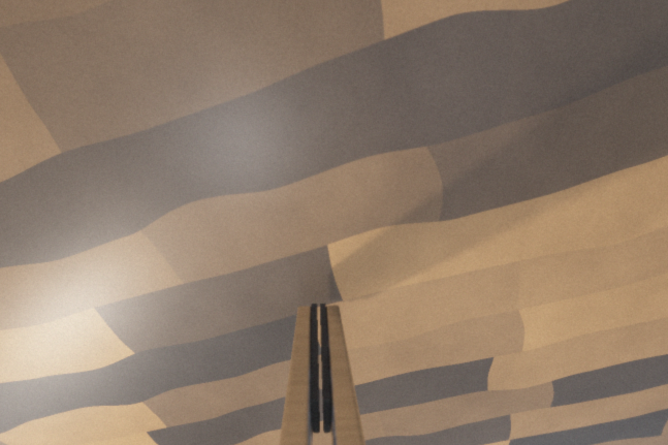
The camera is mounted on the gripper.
Operator: What's the fingertip-to-target distance if the target is the spot at pixel column 593, row 408?
Robot: 7.1 inches.
Operator: Along the approach direction, how far must the gripper still advance to reach the spot at pixel column 12, row 409?
Robot: 0.3 inches.
Operator: Robot, is the spot at pixel column 579, row 116 under 3 inches from your finger tips? Return a boolean.
Robot: False
Operator: how far sideways is the spot at pixel column 12, row 409 from the tool tip
Robot: 6.3 inches to the left.
